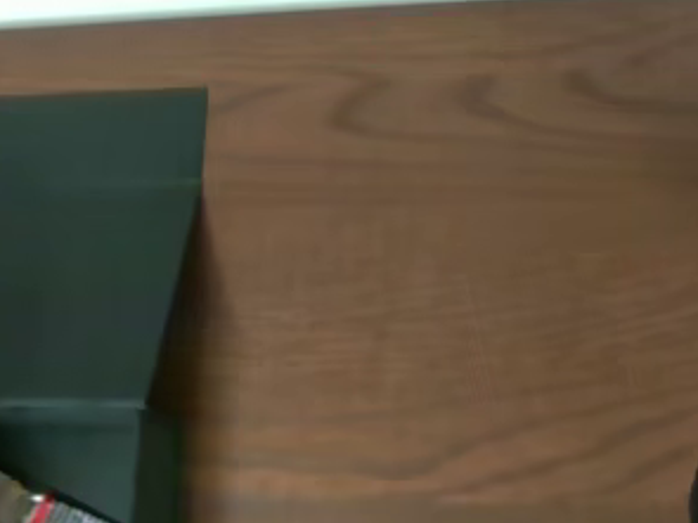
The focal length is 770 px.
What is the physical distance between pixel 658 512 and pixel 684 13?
13.60 inches

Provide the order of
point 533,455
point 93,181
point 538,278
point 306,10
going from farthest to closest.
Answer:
point 306,10
point 93,181
point 538,278
point 533,455

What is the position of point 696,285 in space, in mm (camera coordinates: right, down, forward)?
(218, 14, 494)

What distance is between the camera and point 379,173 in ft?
1.74

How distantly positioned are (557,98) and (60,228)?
355 mm

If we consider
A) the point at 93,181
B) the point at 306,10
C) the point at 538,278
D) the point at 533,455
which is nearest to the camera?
the point at 533,455

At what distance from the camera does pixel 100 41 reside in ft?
1.90

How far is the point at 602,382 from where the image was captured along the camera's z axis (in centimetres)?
47.8

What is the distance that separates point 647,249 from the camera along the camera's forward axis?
50.4cm

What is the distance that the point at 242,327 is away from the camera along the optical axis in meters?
0.50

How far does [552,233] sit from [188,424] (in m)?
0.27

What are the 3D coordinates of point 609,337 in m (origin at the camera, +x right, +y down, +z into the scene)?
(0.160, 0.046, 0.487)

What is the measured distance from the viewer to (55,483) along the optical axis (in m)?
0.47

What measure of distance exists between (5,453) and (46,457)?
2.7 cm

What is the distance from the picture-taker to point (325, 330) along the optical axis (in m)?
0.50

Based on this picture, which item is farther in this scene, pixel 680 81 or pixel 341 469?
pixel 680 81

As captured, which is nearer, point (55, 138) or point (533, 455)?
point (533, 455)

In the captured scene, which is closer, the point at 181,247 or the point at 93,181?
the point at 181,247

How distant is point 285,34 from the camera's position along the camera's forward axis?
57.1cm

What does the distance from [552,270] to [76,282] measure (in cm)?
30.2

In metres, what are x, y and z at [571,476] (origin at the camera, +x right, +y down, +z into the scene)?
(0.129, 0.125, 0.462)

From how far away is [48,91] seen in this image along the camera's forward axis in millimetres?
567

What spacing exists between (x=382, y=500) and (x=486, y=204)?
0.20 metres
